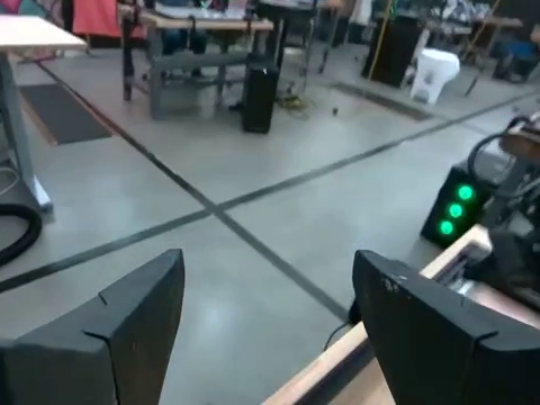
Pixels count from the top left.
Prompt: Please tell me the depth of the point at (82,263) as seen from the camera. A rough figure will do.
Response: around 1.67 metres

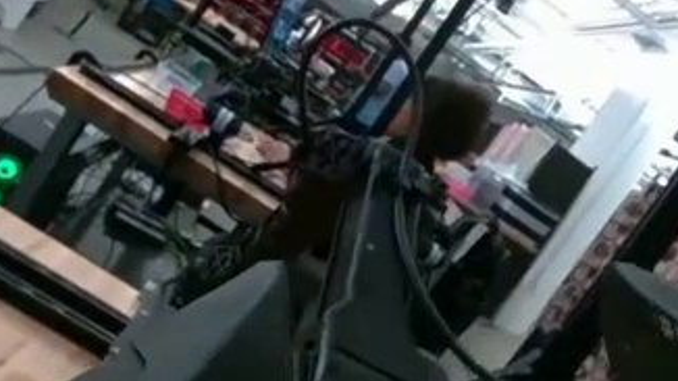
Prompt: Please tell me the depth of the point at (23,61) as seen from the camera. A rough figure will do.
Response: around 4.83 metres

